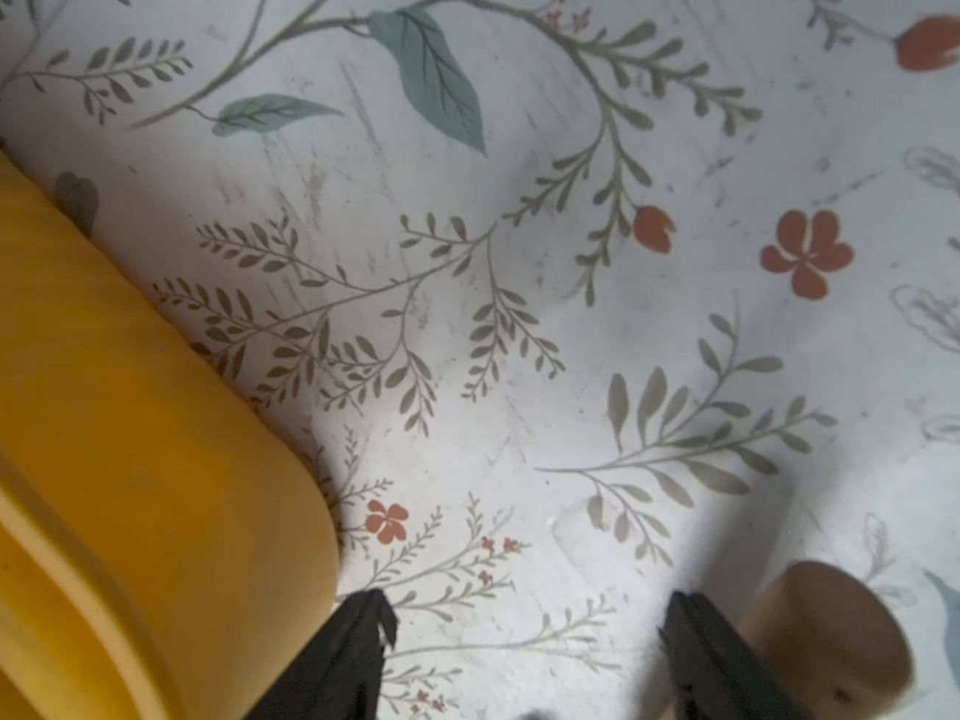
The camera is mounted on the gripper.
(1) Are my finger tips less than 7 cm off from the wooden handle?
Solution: Yes.
